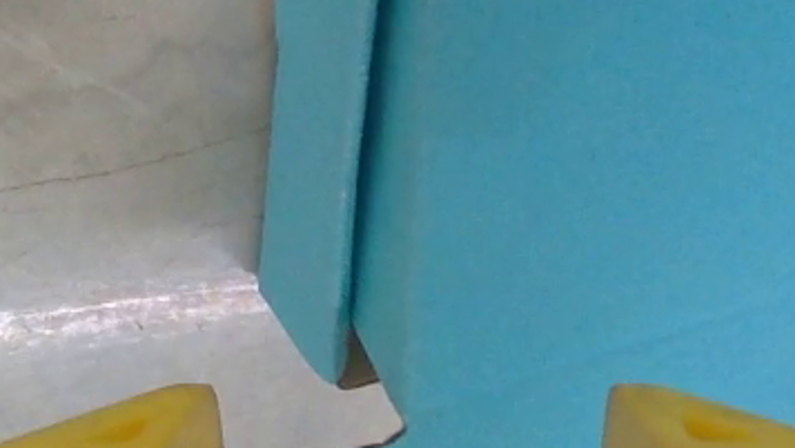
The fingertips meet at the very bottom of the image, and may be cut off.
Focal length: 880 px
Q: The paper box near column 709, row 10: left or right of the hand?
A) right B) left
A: A) right
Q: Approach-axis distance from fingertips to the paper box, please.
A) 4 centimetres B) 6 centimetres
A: B) 6 centimetres
